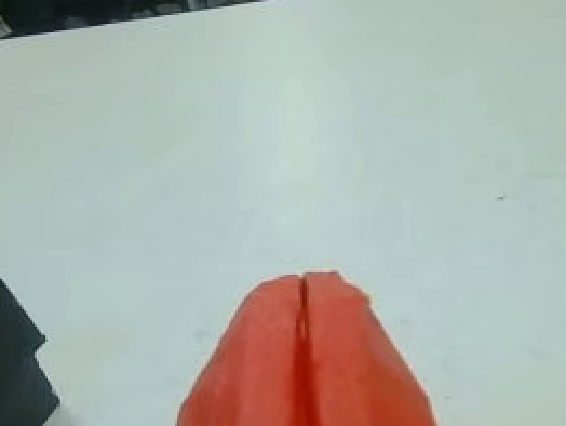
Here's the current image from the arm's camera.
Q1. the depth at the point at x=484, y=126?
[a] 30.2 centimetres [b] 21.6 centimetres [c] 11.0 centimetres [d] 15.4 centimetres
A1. [a]

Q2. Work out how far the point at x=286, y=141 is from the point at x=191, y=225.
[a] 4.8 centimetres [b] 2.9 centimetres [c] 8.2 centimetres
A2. [c]

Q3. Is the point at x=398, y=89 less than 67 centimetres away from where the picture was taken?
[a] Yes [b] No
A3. [a]

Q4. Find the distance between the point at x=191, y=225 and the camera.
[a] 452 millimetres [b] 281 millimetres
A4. [b]

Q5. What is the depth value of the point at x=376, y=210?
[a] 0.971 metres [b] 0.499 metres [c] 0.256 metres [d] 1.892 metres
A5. [c]

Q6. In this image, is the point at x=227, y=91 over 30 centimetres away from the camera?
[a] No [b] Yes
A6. [b]

